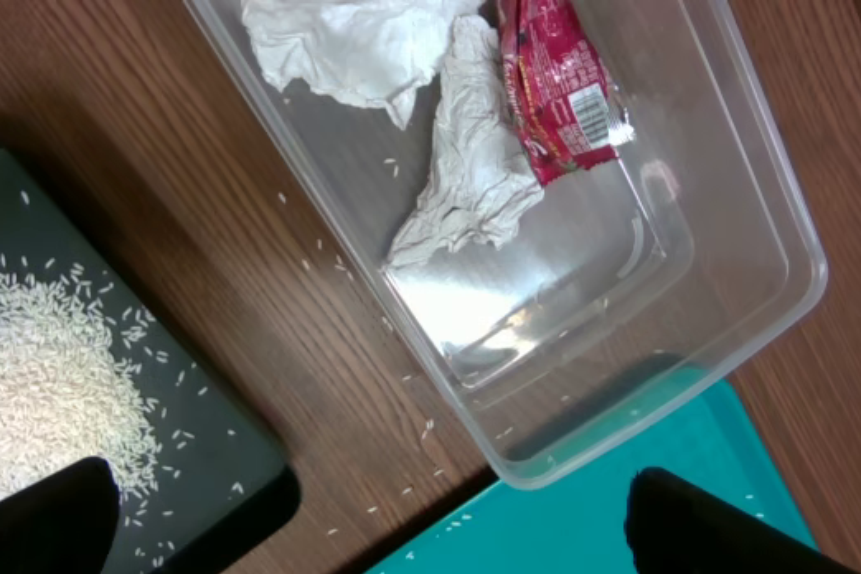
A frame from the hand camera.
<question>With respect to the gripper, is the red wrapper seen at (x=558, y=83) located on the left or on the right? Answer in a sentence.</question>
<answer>To bring the tool in line with the red wrapper seen at (x=558, y=83), nudge it right.</answer>
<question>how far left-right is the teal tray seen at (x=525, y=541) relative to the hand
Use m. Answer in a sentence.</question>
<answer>The left-right offset of the teal tray seen at (x=525, y=541) with respect to the end effector is 0.106 metres to the right.</answer>
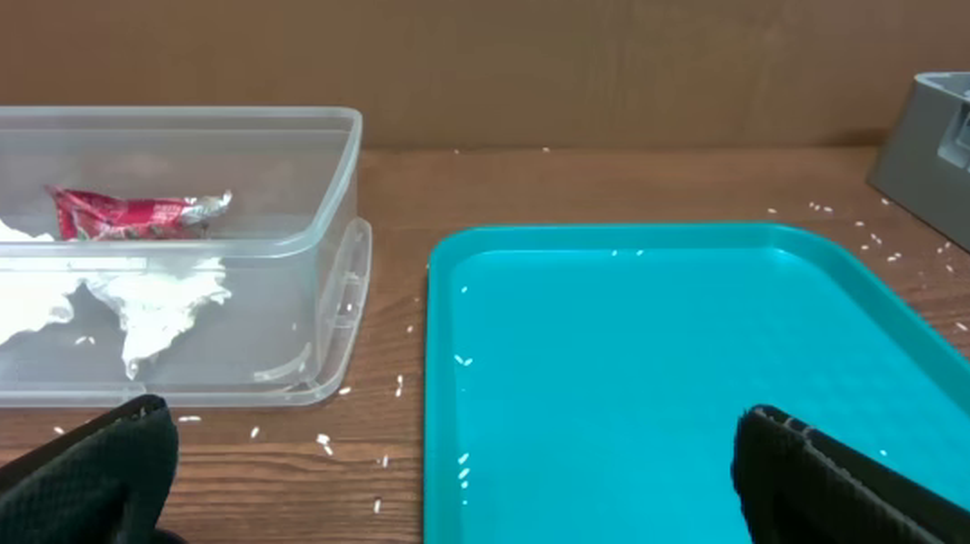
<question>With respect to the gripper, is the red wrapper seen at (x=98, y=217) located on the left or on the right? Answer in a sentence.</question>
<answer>To bring the tool in line with the red wrapper seen at (x=98, y=217), nudge it left.</answer>
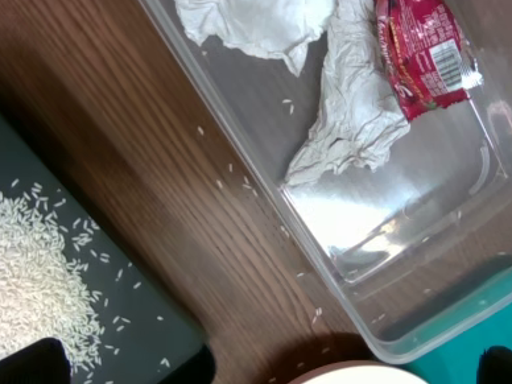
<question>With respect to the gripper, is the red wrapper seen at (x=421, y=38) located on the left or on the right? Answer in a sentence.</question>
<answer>To bring the tool in line with the red wrapper seen at (x=421, y=38), nudge it right.</answer>
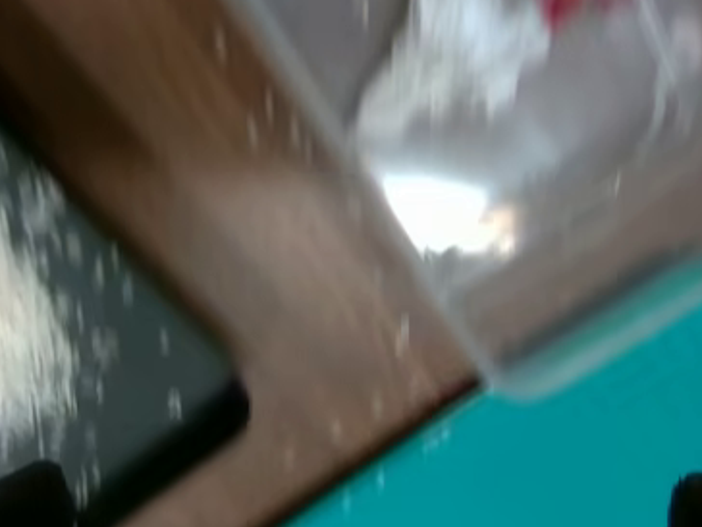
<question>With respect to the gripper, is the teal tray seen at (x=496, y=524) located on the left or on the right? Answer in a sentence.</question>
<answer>To bring the tool in line with the teal tray seen at (x=496, y=524), nudge it right.</answer>
